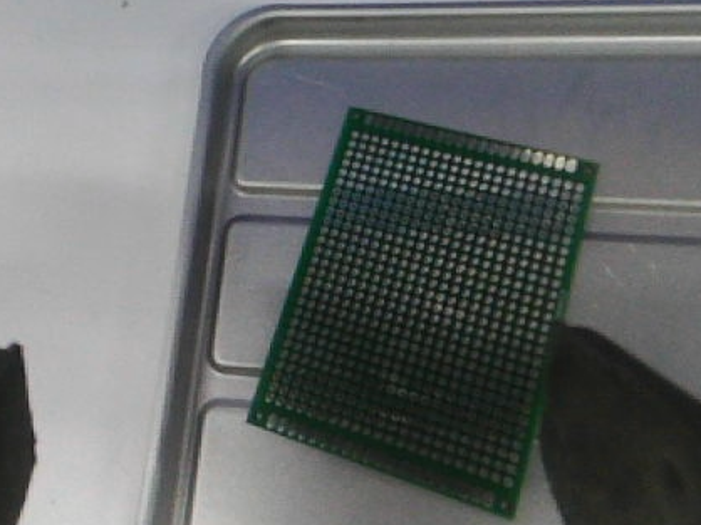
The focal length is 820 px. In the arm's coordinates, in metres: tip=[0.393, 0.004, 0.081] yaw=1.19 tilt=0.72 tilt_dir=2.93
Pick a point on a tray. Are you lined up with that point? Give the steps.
Tray: pixel (178, 344)
Where the gripper would land if lowered vertically: (340, 429)
Error right in the image ≈ -0.038 m
Error up in the image ≈ 0.020 m
Image right, in the arm's axes = (cos(yaw), sin(yaw)) = (cos(1.19), sin(1.19)) = (0.372, 0.928)
Image up, in the arm's axes = (-sin(yaw), cos(yaw)) = (-0.928, 0.372)
Move = error right × image right + error up × image up = -0.038 × (0.372, 0.928) + 0.020 × (-0.928, 0.372) = (-0.033, -0.028) m
Target = tip + move = (0.393, 0.004) + (-0.033, -0.028) = (0.360, -0.024) m
Length of the move = √((-0.033)² + (-0.028)²) = 0.043 m
Lined up (within 0.02 m)? 0.043 ≥ 0.02, so no
